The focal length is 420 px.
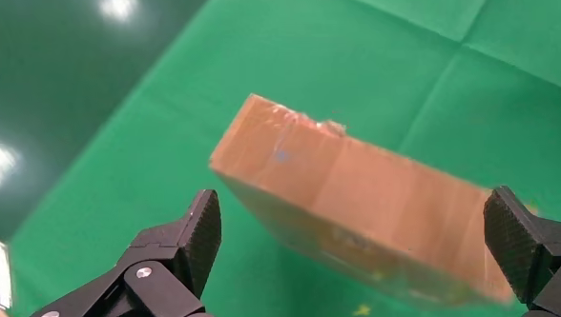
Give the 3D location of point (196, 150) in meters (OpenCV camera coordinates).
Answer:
(-0.095, -0.008, 0.490)

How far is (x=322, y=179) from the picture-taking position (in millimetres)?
231

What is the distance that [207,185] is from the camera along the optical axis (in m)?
0.476

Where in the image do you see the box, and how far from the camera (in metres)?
(360, 208), 0.224 metres

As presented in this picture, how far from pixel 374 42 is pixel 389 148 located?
144 mm

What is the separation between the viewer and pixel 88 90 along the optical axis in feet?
1.722

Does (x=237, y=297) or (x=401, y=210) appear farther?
(x=237, y=297)

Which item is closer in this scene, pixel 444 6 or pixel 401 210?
pixel 401 210

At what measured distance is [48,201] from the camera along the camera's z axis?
48.4 centimetres

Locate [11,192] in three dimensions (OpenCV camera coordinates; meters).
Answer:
(-0.295, 0.039, 0.491)

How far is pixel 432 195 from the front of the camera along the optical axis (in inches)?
8.67

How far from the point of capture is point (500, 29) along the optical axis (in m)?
0.509

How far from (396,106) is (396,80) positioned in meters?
0.035

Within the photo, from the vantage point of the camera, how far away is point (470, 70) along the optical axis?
19.49 inches

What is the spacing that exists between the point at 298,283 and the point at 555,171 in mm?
320

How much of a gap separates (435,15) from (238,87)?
268 millimetres

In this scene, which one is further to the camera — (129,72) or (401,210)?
(129,72)

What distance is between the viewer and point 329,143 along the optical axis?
0.767ft
